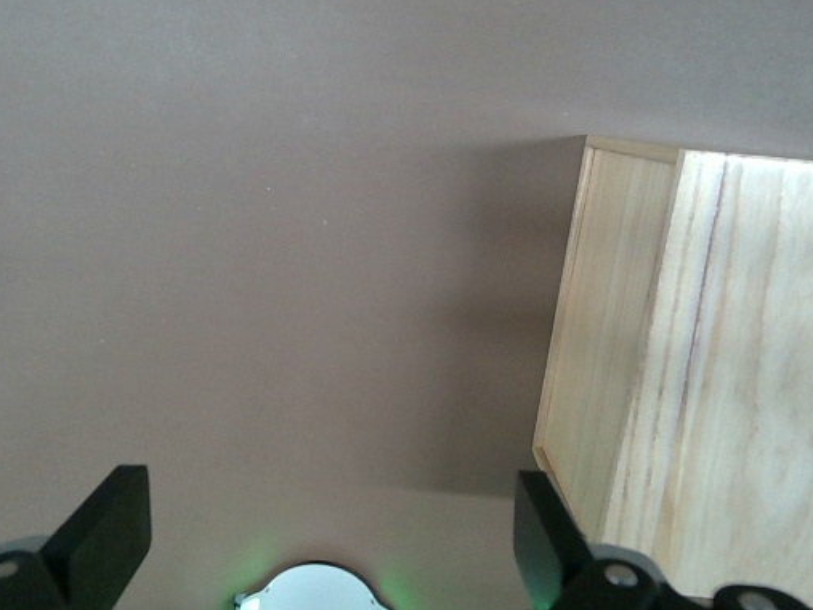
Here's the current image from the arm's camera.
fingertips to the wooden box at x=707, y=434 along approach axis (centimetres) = 28.4
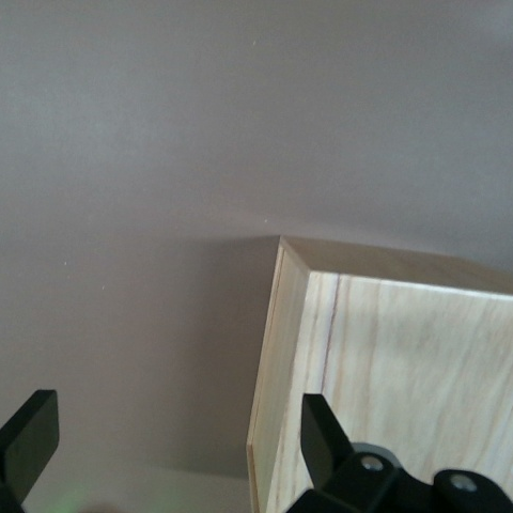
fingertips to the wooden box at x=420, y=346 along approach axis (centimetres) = 23.2
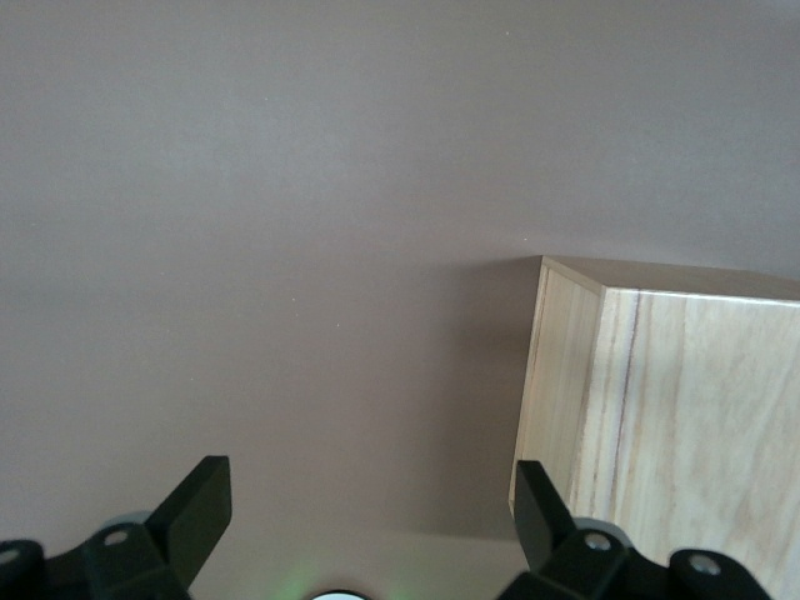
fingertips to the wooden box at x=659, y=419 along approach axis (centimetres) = 24.9
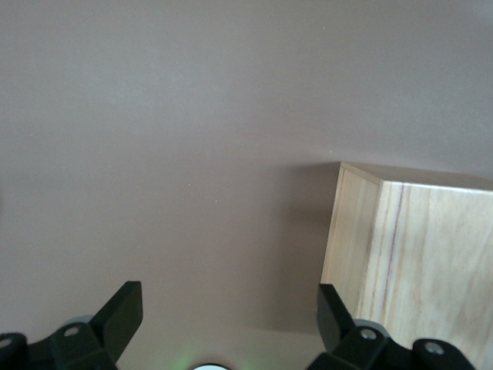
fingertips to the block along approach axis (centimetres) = 26.2
